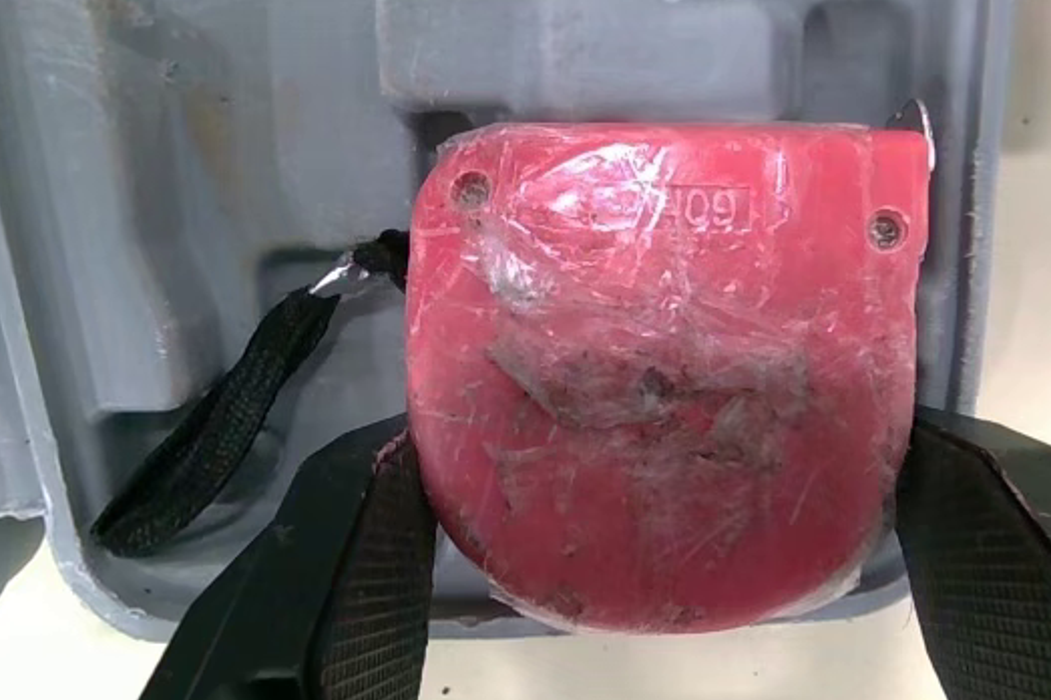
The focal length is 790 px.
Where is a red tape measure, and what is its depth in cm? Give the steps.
Position in the image: (660, 367)
Edges: (409, 364), (915, 386)
Size in the image = √((915 − 409)² + (386 − 364)²) = 506 px
Physical size ≈ 5.7 cm
Distance = focal length × physical size ÷ size in the image = 790 × 5.7 ÷ 506 = 8.9 cm
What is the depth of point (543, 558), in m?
0.09
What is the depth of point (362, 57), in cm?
10.0
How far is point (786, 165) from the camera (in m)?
0.08
